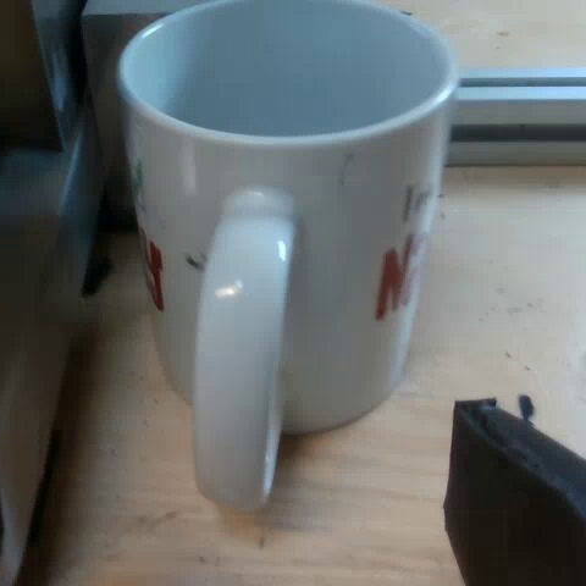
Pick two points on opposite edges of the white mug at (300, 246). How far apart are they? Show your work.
Real span ≈ 7.3 cm
Opposite edges: (146, 266), (429, 230)
Apparent span = √((429 - 146)² + (266 - 230)²) = 285 px
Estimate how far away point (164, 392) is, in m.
0.23
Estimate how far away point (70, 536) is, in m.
0.19
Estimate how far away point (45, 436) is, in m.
0.19
